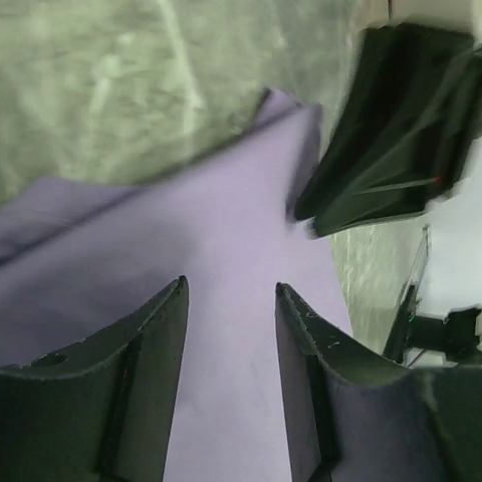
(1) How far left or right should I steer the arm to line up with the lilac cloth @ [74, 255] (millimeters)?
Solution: 59 millimeters to the left.
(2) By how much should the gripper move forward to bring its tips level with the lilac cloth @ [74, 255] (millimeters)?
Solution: ~8 millimeters.
